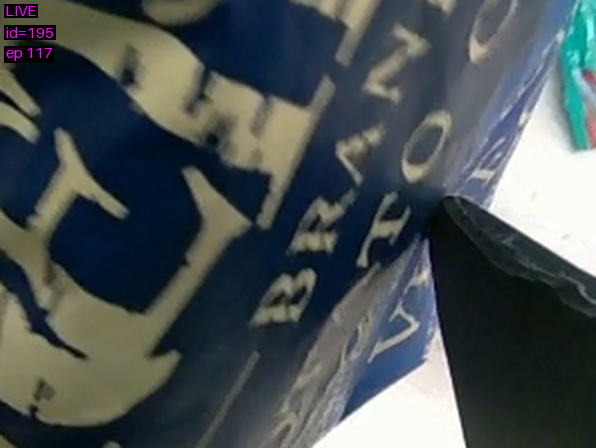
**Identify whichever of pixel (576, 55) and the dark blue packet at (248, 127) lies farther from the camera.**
Pixel (576, 55) is further away.

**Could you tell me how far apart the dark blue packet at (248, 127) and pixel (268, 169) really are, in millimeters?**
About 6 mm.

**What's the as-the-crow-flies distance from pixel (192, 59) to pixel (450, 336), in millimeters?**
I'd say 91 mm.

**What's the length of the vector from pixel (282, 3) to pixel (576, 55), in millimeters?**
approx 310 mm

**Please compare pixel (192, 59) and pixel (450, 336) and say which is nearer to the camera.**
Going with pixel (192, 59).

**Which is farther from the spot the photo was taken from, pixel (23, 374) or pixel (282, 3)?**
Pixel (23, 374), it's more distant.

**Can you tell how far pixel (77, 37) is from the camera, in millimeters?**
Its depth is about 63 mm.

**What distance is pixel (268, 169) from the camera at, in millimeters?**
Depth: 76 mm.

